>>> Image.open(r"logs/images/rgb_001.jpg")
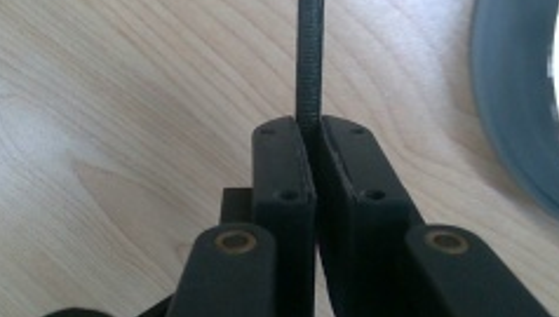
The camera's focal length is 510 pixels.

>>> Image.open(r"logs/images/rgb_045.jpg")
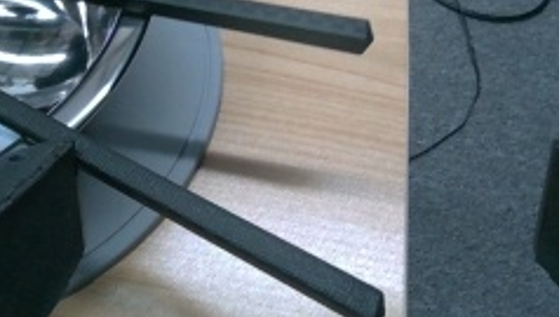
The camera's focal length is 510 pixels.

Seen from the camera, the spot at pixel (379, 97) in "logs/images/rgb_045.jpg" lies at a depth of 17 centimetres.
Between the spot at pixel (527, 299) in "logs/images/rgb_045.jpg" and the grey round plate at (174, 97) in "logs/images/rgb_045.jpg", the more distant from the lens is the spot at pixel (527, 299) in "logs/images/rgb_045.jpg".
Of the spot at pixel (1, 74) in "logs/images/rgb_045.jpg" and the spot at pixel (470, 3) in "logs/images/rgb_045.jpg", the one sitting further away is the spot at pixel (470, 3) in "logs/images/rgb_045.jpg".
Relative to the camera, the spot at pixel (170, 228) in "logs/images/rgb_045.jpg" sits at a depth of 15 centimetres.
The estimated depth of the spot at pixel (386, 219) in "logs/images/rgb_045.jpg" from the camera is 15 centimetres.
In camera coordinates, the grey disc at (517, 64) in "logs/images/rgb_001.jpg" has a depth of 19 centimetres.
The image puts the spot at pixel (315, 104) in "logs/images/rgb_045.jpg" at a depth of 17 centimetres.
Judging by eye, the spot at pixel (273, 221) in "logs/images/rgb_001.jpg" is 8 centimetres from the camera.
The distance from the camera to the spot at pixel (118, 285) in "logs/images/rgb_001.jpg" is 22 centimetres.
